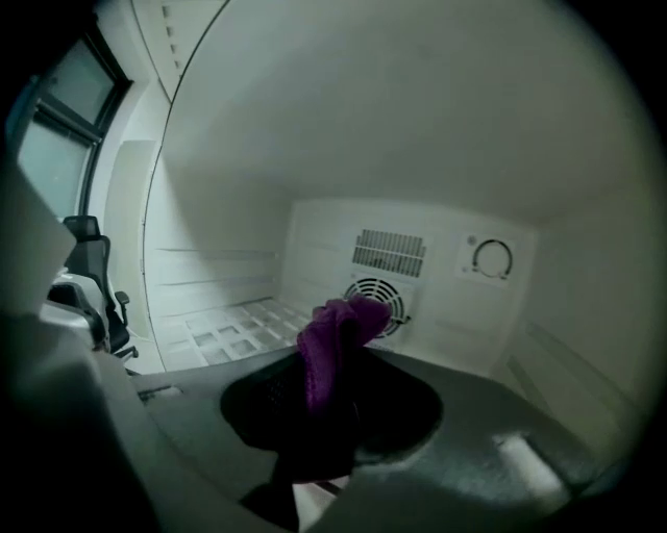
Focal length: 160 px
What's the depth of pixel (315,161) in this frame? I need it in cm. 12.1 cm
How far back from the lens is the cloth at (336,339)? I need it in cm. 7.9 cm
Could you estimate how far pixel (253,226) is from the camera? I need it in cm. 20.7 cm
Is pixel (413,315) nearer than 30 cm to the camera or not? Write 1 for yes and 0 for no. 1
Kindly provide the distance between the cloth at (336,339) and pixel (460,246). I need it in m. 0.155 m
